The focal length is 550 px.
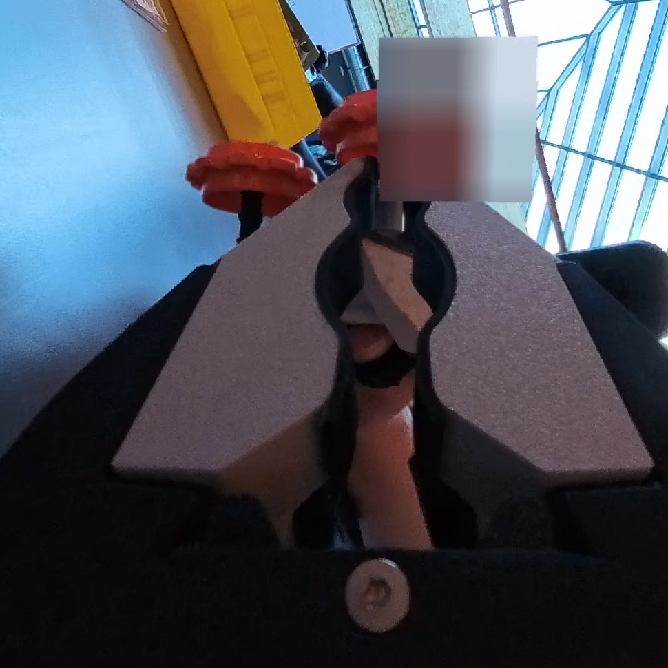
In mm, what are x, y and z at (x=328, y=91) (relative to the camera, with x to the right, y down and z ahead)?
(-13, -507, 1075)

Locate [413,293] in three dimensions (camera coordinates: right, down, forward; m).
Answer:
(0.024, -0.014, 0.165)

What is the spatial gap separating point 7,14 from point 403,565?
0.187 m

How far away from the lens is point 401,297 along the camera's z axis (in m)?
0.164

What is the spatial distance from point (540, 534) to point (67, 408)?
60 mm

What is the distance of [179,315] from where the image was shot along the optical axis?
90mm

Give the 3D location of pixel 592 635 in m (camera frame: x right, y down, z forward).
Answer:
(0.023, 0.025, 0.052)

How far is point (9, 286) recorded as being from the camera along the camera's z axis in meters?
0.125

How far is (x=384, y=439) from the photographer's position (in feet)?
1.084

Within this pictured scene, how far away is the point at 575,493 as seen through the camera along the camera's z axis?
2.57 inches

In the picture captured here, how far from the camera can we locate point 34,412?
4.82 inches

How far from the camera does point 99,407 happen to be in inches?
3.13

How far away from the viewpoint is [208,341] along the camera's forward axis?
3.38 inches

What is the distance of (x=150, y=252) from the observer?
22.1 cm
